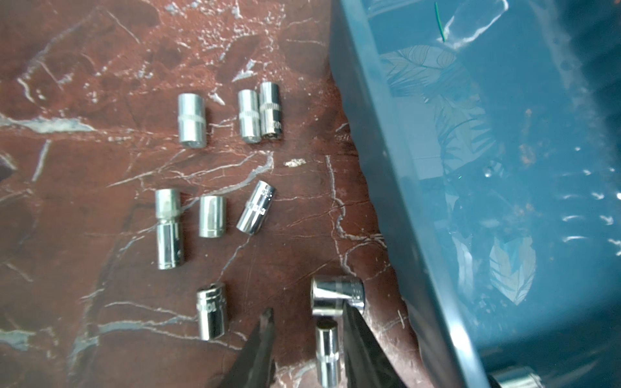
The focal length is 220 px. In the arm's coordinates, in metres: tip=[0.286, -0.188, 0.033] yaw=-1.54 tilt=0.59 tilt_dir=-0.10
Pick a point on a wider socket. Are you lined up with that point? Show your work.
Wider socket: at (336, 295)
Spot straight below the gripper: (307, 301)
Error right in the picture ≈ 0.015 m
Error up in the picture ≈ 0.004 m
Picture right, in the arm's axes = (cos(yaw), sin(yaw)) = (cos(-1.54), sin(-1.54)) = (0.031, -1.000)
Picture up, in the arm's axes = (-sin(yaw), cos(yaw)) = (1.000, 0.031)
Move = error right × picture right + error up × picture up = 0.015 × (0.031, -1.000) + 0.004 × (1.000, 0.031) = (0.004, -0.015) m
New position = tip + move = (0.286, -0.188) + (0.004, -0.015) = (0.290, -0.203) m
Distance to move = √(0.004² + (-0.015)²) = 0.016 m
Lined up (within 0.02 m)? 0.016 < 0.02, so yes
